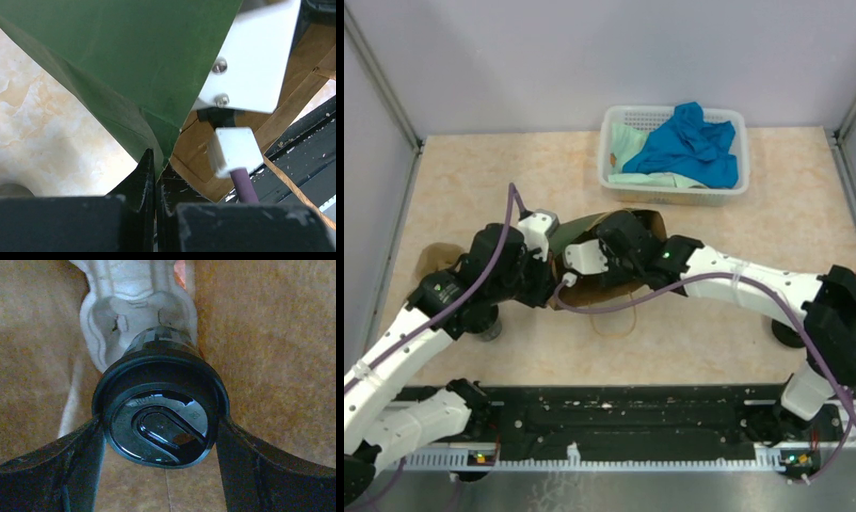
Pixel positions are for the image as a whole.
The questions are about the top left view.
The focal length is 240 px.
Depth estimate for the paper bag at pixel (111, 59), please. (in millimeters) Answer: 89
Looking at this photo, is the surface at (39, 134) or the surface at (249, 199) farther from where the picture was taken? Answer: surface at (39, 134)
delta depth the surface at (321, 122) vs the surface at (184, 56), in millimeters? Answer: 338
